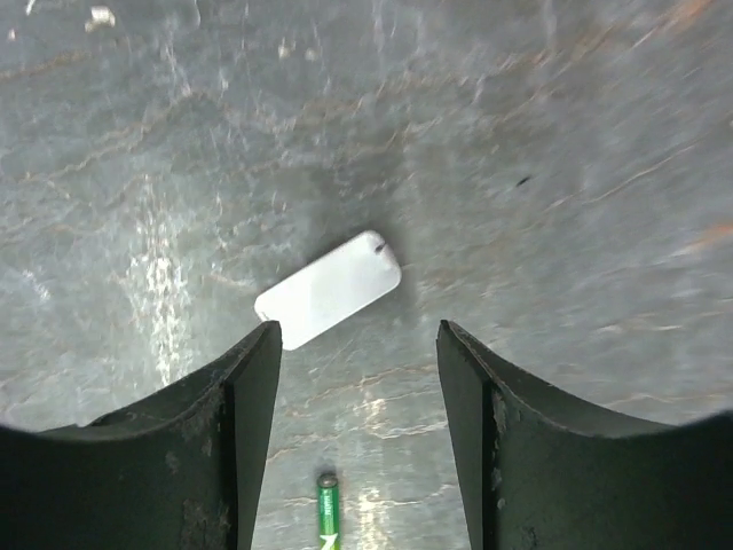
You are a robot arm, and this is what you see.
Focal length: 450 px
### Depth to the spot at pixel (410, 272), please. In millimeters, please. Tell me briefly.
Close to 196 millimeters.

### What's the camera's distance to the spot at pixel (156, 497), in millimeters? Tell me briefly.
Depth: 59 millimeters.

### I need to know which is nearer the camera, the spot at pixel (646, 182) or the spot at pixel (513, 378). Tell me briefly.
Closer: the spot at pixel (513, 378)

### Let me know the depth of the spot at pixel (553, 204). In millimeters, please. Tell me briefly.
Close to 197 millimeters.

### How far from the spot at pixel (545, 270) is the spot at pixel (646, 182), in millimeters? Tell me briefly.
My estimate is 60 millimeters.

